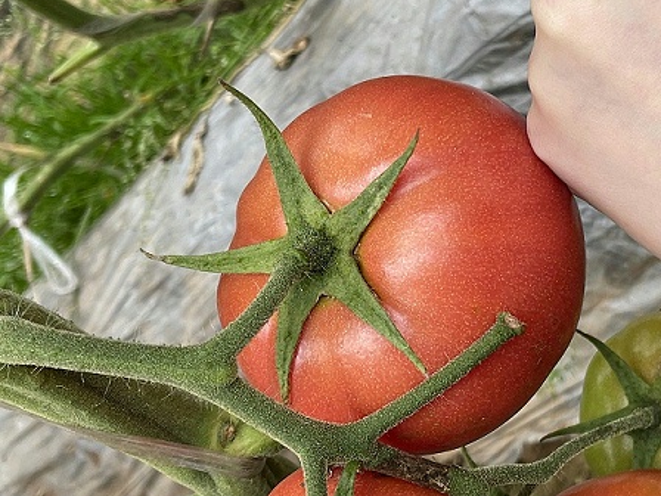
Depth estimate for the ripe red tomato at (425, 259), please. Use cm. Depth: 37.3 cm.
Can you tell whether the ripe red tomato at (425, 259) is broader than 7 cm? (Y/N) Y
